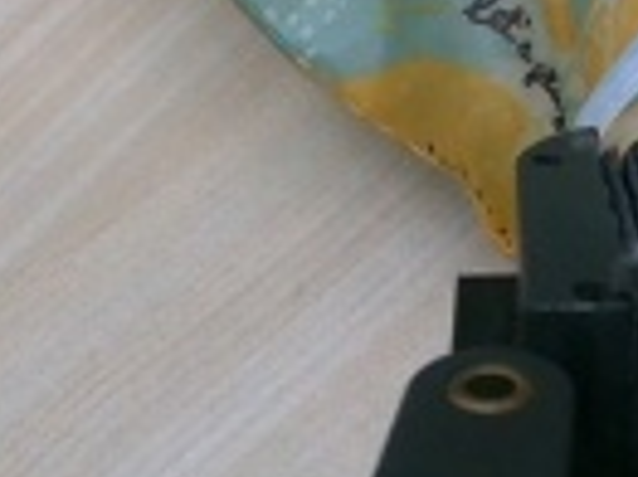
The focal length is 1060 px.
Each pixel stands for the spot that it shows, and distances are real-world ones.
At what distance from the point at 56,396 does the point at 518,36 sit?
9.9 cm

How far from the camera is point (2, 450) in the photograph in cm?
19.3

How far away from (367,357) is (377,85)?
0.145ft

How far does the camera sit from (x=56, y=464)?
7.47 inches

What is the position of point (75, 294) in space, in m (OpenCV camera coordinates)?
(-0.041, 0.009, 0.196)

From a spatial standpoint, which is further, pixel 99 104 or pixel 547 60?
pixel 99 104

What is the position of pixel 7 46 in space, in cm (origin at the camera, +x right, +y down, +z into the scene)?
(-5.8, -3.7, 21.4)

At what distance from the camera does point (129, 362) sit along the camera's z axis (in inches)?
7.49

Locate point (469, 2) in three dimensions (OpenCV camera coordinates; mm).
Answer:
(25, -39, 171)

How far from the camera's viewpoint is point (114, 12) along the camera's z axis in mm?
208

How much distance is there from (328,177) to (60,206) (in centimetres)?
5.0

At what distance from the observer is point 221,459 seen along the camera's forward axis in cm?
18.1

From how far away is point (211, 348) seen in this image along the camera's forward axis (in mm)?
186

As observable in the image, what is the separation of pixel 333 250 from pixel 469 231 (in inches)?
0.92

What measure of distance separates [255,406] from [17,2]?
0.094 meters

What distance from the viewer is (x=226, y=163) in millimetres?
193

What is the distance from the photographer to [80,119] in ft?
0.671

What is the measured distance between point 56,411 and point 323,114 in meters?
0.067

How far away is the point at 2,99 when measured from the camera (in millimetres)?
211
